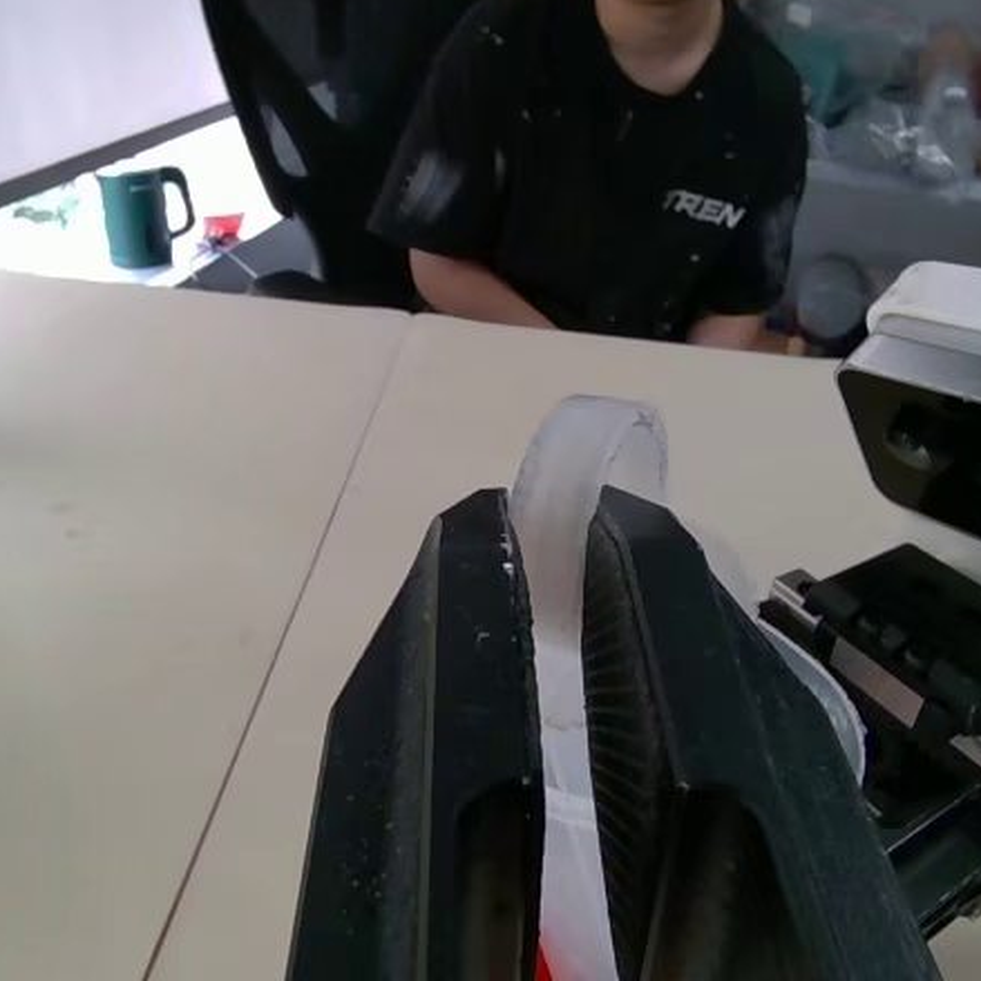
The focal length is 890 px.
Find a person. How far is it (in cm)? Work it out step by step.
Pixel: (633, 124)
Edges: (410, 122), (805, 131)
Size in the image = √((805 − 410)² + (131 − 122)²) = 395 px
Physical size ≈ 42.9 cm
Depth = focal length × physical size / size in the image = 890 × 42.9 / 395 = 96.7 cm
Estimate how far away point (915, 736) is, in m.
0.16
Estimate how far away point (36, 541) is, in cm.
41.3
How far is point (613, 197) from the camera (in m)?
0.94
